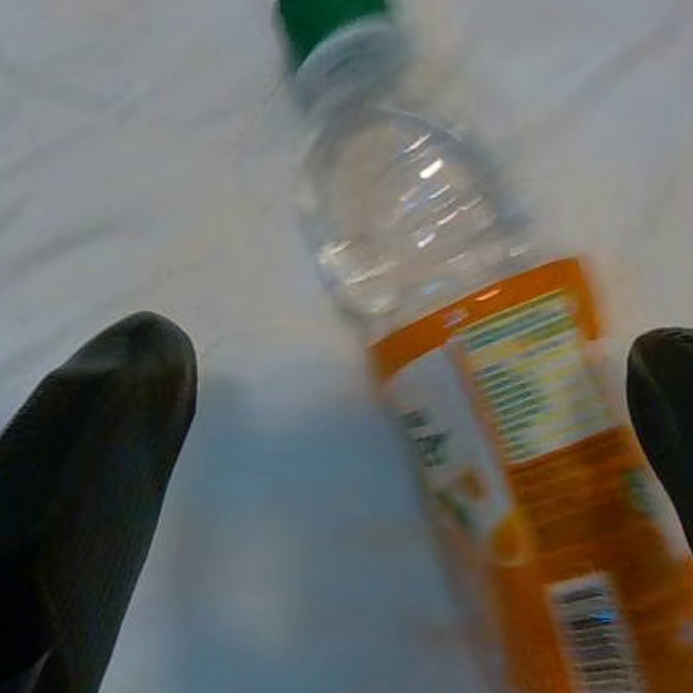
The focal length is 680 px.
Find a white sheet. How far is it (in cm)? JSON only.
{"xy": [70, 132], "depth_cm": 19.0}
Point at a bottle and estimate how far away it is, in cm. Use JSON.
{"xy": [481, 328], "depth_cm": 13.8}
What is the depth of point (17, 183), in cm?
18.8
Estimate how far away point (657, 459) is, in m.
0.097
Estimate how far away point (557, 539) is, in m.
0.129
